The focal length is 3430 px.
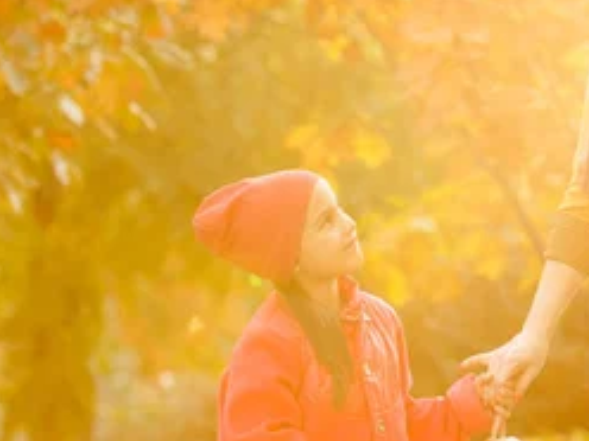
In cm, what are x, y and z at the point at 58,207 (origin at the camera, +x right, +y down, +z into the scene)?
(-142, -8, 2059)

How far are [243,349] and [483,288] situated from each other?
1093cm

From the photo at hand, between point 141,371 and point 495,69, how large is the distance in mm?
13917

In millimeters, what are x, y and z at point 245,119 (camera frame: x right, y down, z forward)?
(-265, -550, 18696)

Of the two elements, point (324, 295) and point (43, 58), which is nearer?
point (324, 295)

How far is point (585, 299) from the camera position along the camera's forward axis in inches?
486

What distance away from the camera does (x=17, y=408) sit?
2219 centimetres

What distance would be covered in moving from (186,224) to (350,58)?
24.3 feet

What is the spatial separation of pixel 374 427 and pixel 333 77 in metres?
12.0

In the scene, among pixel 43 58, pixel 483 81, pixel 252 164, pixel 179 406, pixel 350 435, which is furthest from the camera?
pixel 179 406

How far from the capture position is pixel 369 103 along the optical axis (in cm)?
1899

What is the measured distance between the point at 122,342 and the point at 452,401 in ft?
57.3

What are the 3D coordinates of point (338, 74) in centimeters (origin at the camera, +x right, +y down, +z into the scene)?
(25, -82, 1914)

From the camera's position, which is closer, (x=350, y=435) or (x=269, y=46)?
(x=350, y=435)

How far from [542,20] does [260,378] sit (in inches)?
172

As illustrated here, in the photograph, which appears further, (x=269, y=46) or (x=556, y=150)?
(x=269, y=46)

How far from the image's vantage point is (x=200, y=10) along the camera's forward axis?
11.3m

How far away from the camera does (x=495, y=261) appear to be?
13067 mm

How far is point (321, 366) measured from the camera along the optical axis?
711cm

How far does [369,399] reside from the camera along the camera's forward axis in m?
7.19

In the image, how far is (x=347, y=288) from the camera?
744 cm

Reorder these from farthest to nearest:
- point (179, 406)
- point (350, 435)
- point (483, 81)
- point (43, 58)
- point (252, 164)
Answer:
point (179, 406) > point (252, 164) > point (43, 58) > point (483, 81) > point (350, 435)

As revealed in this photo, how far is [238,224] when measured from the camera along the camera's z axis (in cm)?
727
